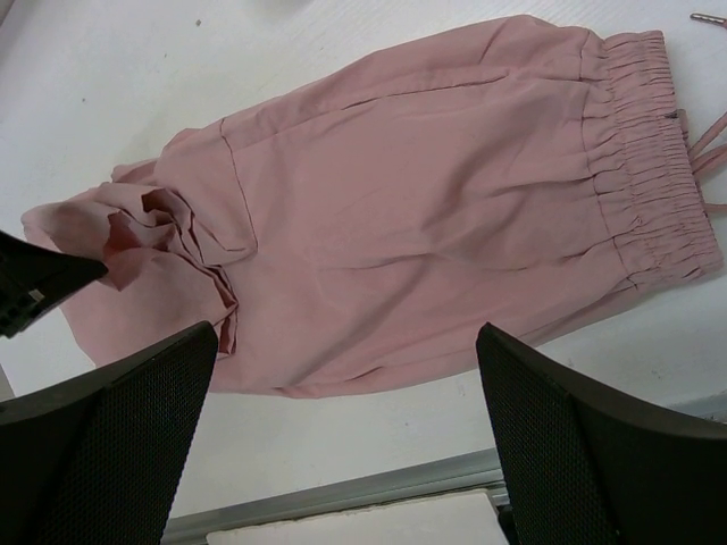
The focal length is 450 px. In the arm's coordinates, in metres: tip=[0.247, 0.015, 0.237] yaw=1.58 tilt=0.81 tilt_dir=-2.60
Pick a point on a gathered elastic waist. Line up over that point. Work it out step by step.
Gathered elastic waist: at (642, 158)
Going straight down, the gripper lands at: (486, 251)
Offset right in the picture: about 0.090 m
Offset up in the picture: about 0.063 m
Picture right, in the arm's axes = (cos(yaw), sin(yaw)) = (cos(1.58), sin(1.58)) = (-0.009, 1.000)
Picture up, in the arm's axes = (-sin(yaw), cos(yaw)) = (-1.000, -0.009)
Move = offset right * picture right + offset up * picture up = 0.090 * (-0.009, 1.000) + 0.063 * (-1.000, -0.009) = (-0.064, 0.089) m
New position = tip + move = (0.247, 0.015) + (-0.064, 0.089) = (0.183, 0.104) m
Distance to move = sqrt((-0.064)^2 + 0.089^2) = 0.110 m
Lined up before moving (within 0.02 m)? 0.110 >= 0.02, so no
